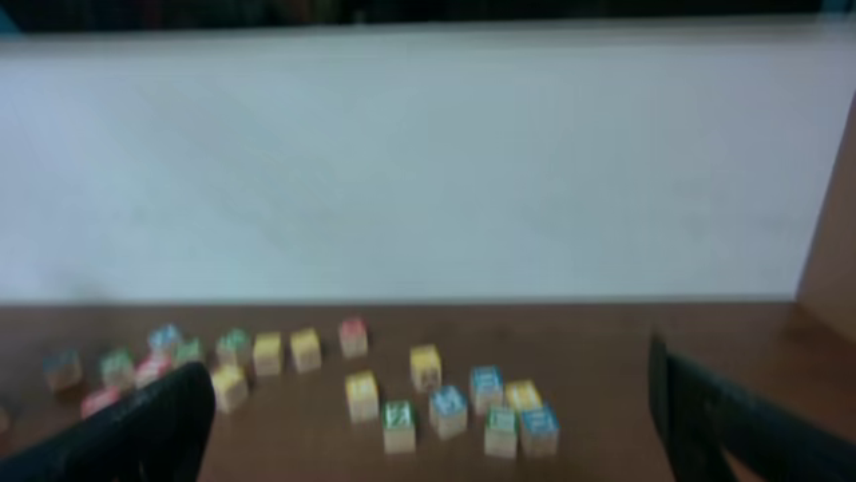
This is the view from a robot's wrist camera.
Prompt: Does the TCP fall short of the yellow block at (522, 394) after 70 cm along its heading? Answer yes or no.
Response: No.

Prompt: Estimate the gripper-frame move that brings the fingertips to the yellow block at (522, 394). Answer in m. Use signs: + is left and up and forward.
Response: [-0.101, -0.262, 0.272]

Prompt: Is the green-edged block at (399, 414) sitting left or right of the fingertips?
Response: left

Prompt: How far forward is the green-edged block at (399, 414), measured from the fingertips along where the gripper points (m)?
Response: 0.245

